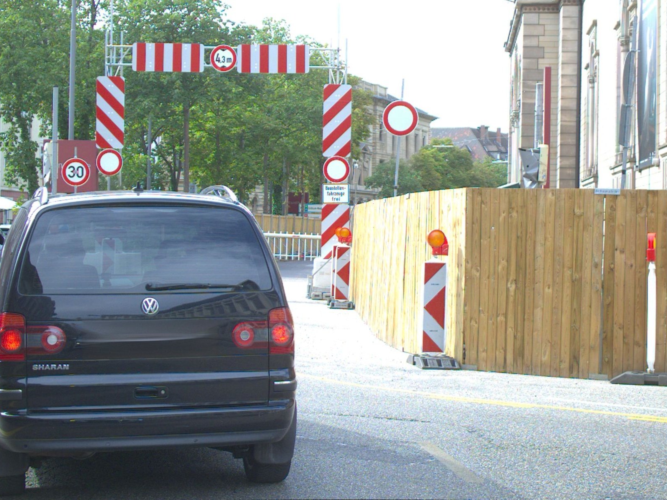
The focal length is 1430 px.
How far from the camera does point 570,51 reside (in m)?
49.7

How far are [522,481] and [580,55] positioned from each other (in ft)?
133

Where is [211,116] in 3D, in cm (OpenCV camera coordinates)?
(-475, -516, 5570)

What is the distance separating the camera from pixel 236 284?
24.5ft

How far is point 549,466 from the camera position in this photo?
9.29 m

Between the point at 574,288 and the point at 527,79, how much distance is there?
43.9 meters

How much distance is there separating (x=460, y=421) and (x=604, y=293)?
4.19m

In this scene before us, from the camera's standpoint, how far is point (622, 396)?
13.5 m

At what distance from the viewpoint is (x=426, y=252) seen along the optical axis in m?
17.8

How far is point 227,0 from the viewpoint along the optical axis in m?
47.7

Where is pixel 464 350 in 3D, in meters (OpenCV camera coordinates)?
(1.48, 1.13, 16.12)

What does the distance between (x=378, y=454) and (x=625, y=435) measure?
7.16 ft

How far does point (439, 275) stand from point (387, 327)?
491 centimetres

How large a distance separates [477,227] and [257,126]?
4158 centimetres

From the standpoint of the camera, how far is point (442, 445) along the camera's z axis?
1006 centimetres

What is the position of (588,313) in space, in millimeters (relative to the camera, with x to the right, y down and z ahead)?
(2686, 670, 15052)

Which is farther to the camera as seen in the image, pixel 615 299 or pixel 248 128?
pixel 248 128

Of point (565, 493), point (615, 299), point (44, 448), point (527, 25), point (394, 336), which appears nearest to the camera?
point (44, 448)

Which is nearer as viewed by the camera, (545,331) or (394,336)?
(545,331)

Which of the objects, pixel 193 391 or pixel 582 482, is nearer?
pixel 193 391

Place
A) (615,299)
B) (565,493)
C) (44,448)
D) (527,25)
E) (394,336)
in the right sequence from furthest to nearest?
1. (527,25)
2. (394,336)
3. (615,299)
4. (565,493)
5. (44,448)

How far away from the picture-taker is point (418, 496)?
8.29 metres

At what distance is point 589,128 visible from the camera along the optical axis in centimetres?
4792
